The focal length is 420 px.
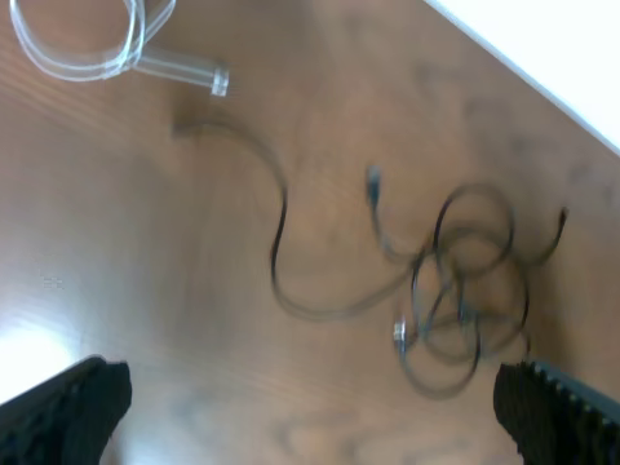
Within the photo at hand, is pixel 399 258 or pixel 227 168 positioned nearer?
pixel 227 168

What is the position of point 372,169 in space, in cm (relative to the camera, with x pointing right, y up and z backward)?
(7.6, 7.6, -51.0)

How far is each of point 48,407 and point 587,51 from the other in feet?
2.212

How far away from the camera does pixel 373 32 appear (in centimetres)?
51.1

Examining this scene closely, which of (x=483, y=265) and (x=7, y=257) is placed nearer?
(x=7, y=257)

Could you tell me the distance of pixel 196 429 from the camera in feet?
1.403

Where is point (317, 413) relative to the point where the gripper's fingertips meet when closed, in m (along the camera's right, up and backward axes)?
(0.008, -0.175, -0.387)

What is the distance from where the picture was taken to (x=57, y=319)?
1.236 ft

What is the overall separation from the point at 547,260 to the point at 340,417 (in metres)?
0.403

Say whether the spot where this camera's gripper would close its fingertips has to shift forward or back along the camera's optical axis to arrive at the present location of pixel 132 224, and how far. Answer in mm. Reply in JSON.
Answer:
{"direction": "forward", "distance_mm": 306}

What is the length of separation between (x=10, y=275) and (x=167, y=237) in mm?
133

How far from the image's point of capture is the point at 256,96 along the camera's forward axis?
17.73 inches

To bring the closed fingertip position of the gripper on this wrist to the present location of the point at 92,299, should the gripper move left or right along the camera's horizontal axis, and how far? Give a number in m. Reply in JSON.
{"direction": "left", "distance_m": 0.201}

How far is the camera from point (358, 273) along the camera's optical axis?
1.651 feet

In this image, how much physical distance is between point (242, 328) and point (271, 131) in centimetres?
21.5

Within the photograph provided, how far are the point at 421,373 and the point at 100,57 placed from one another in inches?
20.05

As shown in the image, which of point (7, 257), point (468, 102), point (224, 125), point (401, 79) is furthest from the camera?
point (468, 102)

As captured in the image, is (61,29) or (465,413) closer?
(61,29)

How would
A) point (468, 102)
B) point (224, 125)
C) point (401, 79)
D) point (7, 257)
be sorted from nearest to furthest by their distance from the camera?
point (7, 257)
point (224, 125)
point (401, 79)
point (468, 102)

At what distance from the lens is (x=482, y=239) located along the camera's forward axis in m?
0.585

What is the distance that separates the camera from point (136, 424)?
15.91 inches

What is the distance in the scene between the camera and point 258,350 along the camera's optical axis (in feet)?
1.489

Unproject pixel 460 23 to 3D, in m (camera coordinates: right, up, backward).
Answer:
(0.205, 0.285, -0.566)

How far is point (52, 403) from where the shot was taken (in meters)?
0.075

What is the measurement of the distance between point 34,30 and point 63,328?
265 millimetres

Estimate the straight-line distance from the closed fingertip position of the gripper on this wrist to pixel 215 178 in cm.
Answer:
36.3

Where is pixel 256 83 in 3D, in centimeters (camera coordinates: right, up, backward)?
(-5.7, 16.0, -45.0)
